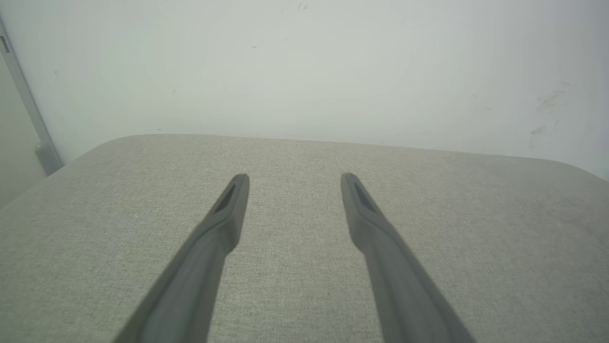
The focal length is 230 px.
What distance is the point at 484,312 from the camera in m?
0.200

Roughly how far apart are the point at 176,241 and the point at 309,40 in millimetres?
501

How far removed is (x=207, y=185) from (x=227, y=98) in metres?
0.357

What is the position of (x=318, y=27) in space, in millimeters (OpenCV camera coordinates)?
(34, -307, 534)

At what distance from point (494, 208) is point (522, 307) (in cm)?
15.0

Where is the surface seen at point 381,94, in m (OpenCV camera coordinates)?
(0.206, -0.178, 0.611)

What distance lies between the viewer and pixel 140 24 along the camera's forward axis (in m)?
0.522

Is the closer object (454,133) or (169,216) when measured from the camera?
(169,216)

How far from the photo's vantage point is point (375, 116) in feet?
2.101

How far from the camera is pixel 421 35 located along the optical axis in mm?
548

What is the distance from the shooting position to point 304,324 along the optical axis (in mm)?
181

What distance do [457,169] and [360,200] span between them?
1.372 ft

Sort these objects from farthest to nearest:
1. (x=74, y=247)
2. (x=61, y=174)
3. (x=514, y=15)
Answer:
(x=514, y=15) > (x=61, y=174) > (x=74, y=247)

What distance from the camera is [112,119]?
0.634 m

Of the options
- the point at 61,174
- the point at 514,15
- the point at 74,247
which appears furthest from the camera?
the point at 514,15

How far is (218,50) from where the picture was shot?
55.3 centimetres

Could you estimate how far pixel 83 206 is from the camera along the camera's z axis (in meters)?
0.273

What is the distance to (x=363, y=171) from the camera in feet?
1.250

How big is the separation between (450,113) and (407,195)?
0.445 m

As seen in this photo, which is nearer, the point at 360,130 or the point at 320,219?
the point at 320,219

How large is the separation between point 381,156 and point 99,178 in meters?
0.454

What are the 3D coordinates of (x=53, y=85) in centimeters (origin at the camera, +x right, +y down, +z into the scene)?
(-66.1, -20.2, 58.7)
